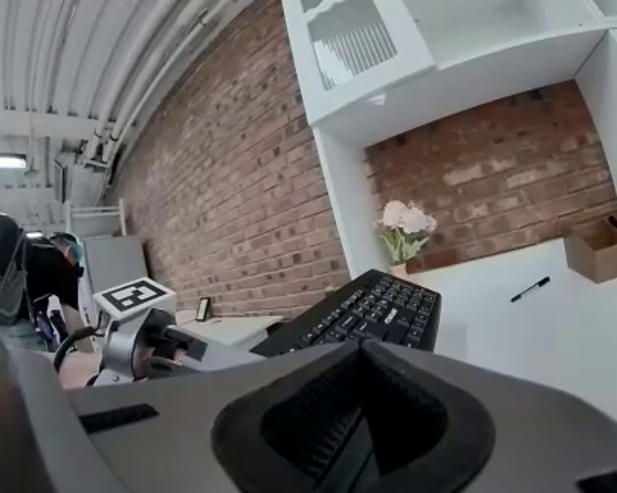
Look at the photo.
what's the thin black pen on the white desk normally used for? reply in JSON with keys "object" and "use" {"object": "pen", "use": "writing or drawing"}
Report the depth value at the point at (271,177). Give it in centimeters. Maybe 103.0 cm.
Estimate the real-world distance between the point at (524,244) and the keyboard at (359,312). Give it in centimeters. Just about 60.4 cm.
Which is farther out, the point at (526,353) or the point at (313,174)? My answer is the point at (313,174).
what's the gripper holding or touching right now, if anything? It looks to be holding a black keyboard between its jaws.
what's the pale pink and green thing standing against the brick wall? It's a small bunch of flowers with green leaves.
